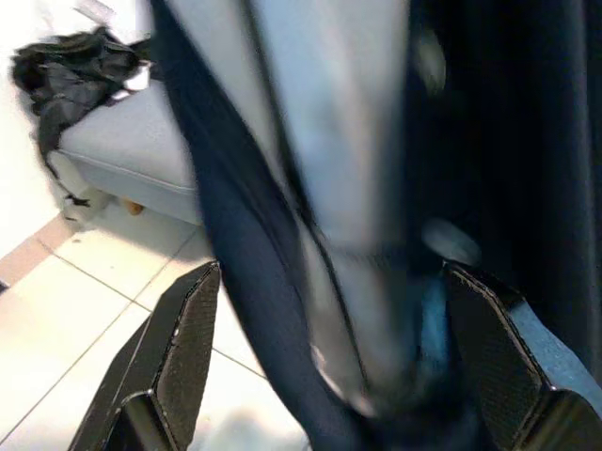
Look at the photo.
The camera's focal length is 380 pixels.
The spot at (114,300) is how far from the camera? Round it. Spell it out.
thirty-eight inches

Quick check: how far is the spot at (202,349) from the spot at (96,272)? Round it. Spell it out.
forty-three inches

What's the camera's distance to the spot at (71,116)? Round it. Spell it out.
thirty-four inches

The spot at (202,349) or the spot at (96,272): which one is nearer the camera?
the spot at (202,349)

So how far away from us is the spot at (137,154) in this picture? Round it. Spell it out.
thirty-three inches

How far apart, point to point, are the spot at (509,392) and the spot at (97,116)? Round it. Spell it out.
thirty-nine inches

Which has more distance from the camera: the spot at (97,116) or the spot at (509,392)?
the spot at (97,116)

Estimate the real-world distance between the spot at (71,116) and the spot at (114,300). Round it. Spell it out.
eighteen inches

